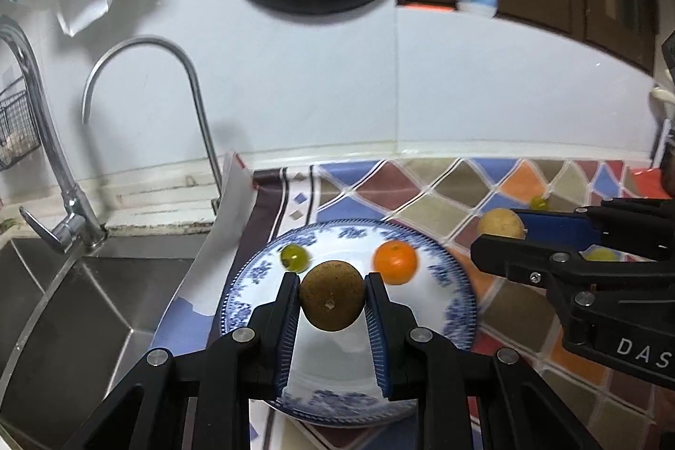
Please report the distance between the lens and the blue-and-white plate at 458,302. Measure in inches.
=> 8.4 in
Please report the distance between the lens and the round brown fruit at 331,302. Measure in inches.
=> 3.8 in
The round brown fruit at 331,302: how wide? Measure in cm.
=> 2.4 cm
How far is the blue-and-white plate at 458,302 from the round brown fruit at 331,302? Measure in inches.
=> 6.4 in
